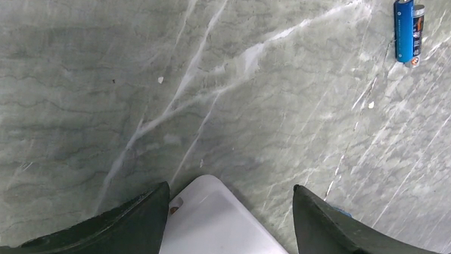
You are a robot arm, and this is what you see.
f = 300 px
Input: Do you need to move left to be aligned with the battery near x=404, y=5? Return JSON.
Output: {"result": false}
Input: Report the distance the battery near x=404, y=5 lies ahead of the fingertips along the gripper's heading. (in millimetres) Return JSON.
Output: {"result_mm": 111}
